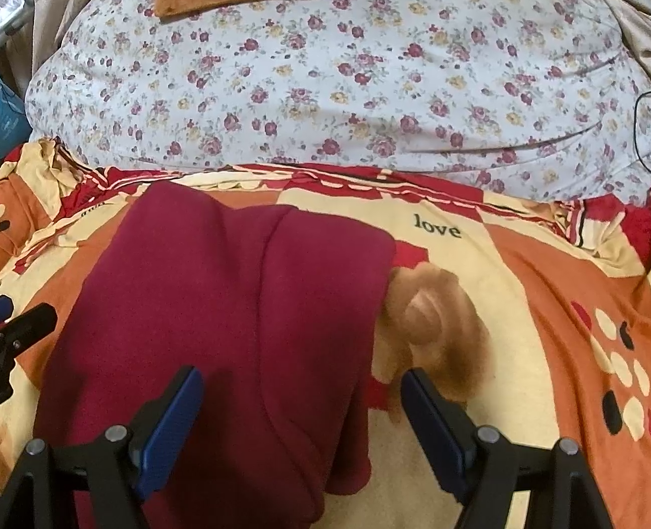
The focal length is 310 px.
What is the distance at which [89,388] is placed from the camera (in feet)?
0.361

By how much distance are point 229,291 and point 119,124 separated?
531mm

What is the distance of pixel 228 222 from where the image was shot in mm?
188

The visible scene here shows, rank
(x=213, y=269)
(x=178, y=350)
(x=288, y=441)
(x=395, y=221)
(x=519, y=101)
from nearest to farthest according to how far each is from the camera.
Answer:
(x=288, y=441) → (x=178, y=350) → (x=213, y=269) → (x=395, y=221) → (x=519, y=101)

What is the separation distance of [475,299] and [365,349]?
5.40 inches

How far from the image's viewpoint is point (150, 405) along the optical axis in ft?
0.253

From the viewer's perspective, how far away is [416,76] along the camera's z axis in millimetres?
369

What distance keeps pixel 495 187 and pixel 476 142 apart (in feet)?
0.243

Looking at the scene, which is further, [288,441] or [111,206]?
[111,206]

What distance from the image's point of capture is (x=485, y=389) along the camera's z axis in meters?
0.161

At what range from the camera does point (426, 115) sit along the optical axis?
36.7cm

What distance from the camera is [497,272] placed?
24.3 cm

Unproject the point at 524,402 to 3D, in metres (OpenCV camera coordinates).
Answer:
(0.128, 0.083, 0.150)

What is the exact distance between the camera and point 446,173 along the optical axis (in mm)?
394

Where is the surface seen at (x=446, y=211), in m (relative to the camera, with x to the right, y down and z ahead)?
(0.138, -0.061, 0.331)

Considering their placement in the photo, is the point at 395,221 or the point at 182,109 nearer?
the point at 395,221

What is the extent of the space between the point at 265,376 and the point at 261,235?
0.275 feet

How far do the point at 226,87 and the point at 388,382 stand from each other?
0.461 m

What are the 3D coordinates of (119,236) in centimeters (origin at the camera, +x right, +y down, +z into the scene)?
(-14.2, -2.2, 18.1)

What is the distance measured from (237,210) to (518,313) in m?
0.221

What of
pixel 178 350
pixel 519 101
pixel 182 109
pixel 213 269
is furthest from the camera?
pixel 182 109

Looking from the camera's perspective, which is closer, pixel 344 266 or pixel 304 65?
pixel 344 266

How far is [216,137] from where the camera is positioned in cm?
42.7
